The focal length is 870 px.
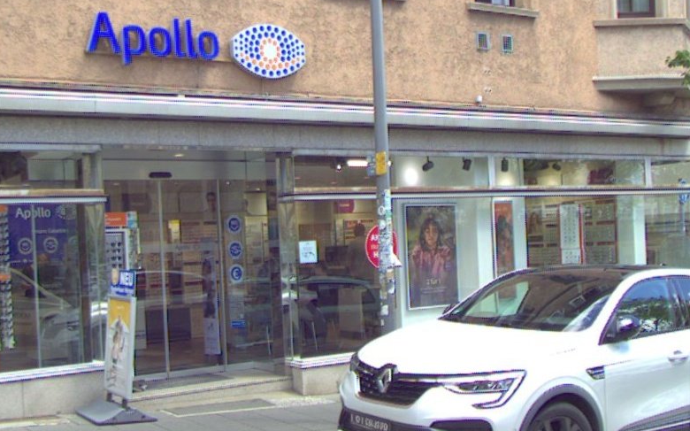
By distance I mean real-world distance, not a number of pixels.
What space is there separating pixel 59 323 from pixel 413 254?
5193 millimetres

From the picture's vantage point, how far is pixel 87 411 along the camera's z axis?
330 inches

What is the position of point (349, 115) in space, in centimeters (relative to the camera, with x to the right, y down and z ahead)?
(3, -115, 1070)

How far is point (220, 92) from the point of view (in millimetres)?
9658

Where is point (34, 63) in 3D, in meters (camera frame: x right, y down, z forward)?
(-3.13, -1.48, 8.52)

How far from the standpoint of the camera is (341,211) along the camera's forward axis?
20.5m

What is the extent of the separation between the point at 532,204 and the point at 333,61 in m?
7.54

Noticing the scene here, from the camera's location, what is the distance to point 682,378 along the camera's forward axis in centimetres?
707

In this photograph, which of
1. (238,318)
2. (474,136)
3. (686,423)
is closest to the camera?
(686,423)

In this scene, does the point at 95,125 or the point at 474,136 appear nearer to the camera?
the point at 95,125

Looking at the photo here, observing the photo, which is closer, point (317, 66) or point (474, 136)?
point (317, 66)

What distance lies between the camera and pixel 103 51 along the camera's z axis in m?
9.05

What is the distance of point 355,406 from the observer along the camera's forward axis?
6.37 m

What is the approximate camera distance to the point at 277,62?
10233 millimetres

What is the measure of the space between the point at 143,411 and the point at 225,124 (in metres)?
3.30

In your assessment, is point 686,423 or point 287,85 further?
point 287,85

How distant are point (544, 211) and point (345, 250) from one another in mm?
3815

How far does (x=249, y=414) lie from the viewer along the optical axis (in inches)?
336

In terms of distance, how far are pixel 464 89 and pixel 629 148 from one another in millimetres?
3564

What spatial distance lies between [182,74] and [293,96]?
135 cm

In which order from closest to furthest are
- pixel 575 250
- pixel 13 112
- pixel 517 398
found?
pixel 517 398 < pixel 13 112 < pixel 575 250

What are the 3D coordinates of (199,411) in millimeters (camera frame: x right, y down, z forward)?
(-1475, 1896, 8625)

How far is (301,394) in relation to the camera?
981 cm
